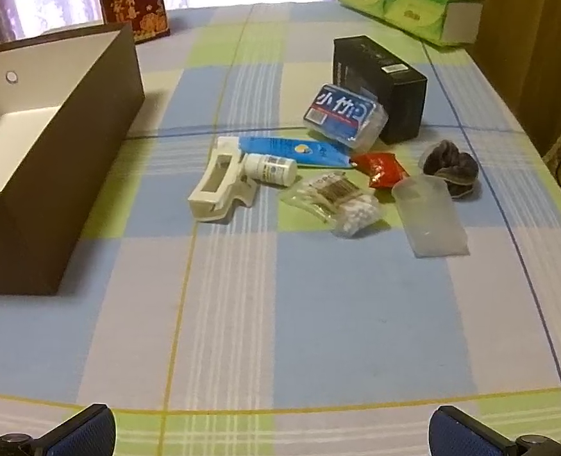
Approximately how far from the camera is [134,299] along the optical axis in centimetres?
36.8

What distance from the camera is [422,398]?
0.297 m

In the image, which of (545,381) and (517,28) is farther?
(517,28)

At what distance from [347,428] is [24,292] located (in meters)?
0.284

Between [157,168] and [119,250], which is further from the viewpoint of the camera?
[157,168]

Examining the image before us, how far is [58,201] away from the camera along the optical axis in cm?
37.6

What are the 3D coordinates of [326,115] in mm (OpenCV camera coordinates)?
(48, -117, 491)

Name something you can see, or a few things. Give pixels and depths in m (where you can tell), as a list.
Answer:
- worktop [338, 325]: 0.344 m
- small white bottle [270, 167]: 0.446 m
- white clip [220, 185]: 0.433 m
- black box [379, 79]: 0.474 m
- cotton swab packet [338, 200]: 0.409 m
- clear plastic case [431, 216]

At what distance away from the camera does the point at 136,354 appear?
0.330 metres

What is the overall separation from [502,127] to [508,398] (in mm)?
356

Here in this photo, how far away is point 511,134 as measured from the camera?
0.524 meters

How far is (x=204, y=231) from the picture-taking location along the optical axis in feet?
1.380

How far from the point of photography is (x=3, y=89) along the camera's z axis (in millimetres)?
583

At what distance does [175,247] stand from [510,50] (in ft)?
2.657

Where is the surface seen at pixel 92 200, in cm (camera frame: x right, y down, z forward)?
(-18.3, -3.0, 44.6)

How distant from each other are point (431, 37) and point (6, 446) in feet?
2.390

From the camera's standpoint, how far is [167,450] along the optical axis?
0.902 ft

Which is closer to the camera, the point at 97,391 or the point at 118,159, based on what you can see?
the point at 97,391
